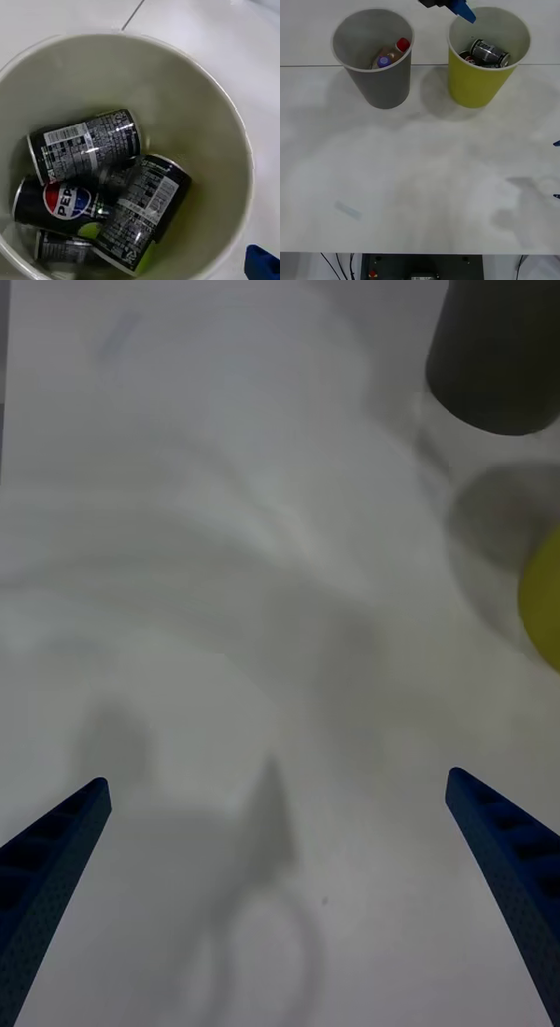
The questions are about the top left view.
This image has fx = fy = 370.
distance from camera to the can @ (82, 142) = 34.7 centimeters.
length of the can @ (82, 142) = 10.6 centimeters.
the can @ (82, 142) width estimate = 5.1 centimeters.
